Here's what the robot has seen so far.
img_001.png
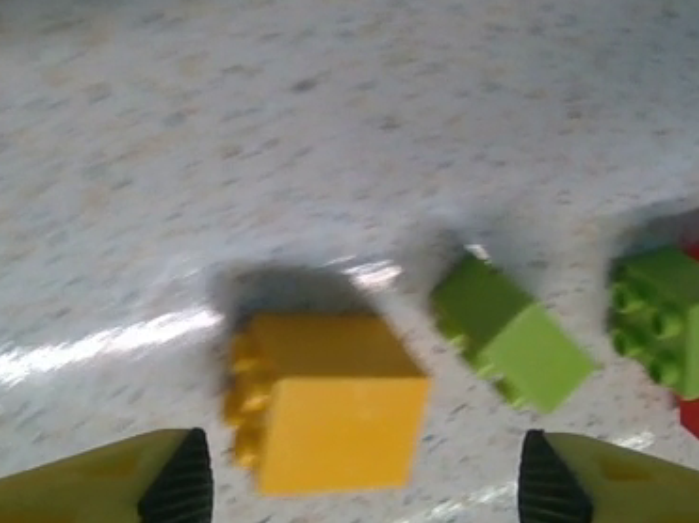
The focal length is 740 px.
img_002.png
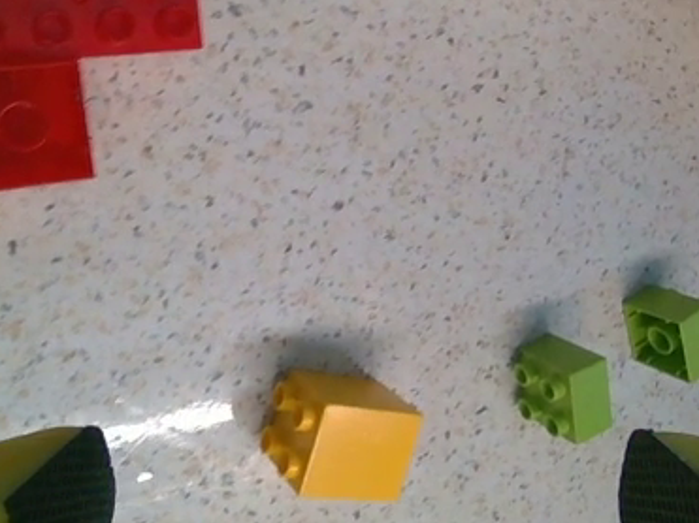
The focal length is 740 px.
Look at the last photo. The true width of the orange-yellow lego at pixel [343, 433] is 0.05 m.
